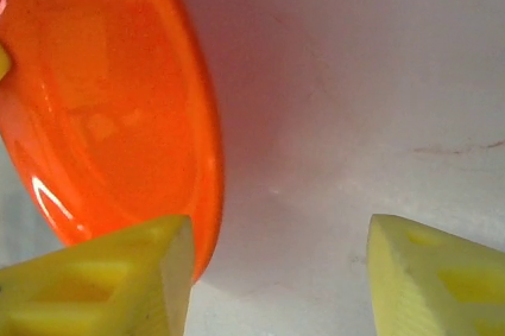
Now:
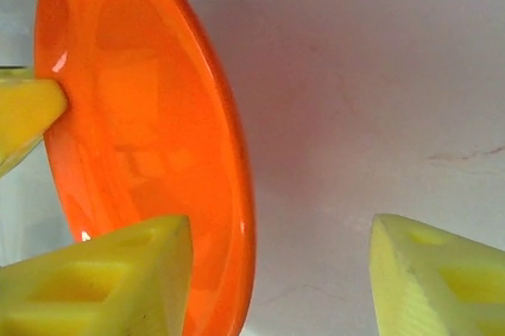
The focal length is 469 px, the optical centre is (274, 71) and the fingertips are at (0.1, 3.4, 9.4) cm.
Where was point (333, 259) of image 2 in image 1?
[306, 256]
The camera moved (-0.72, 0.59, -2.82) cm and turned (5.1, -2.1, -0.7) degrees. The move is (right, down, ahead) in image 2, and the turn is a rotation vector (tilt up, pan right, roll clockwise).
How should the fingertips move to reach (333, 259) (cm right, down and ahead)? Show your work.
Same point in image 1: (306, 256)
Lens distortion: small
Corrected for the turn = (306, 256) rotated by (-5.1, 2.1, 0.7) degrees = (322, 307)
Parallax in y = 307 − 259 = 48 px
Pixels from centre = 307 − 71 = 236 px
Depth = (focal length × move down − pixels from centre × move ahead) / parallax = (469 × 0.59 − 236 × (-2.82)) / 48 = (276.71 − (-665.52)) / 48 = 942.23 / 48 = 19.6 cm
Right of the camera = (x − centre x) × depth / focal length = (333 − 274) × 19.6 / 469 = 2.5 cm
Down from the camera = (y − centre y) × depth / focal length = (259 − 71) × 19.6 / 469 = 7.9 cm
Offset = (right, down, depth) − fingertips = (2.5, 7.9, 19.6) − (0.1, 3.4, 9.4) = (2.4, 4.5, 10.2) cm
If I closed now, would that point be between the fingertips? no
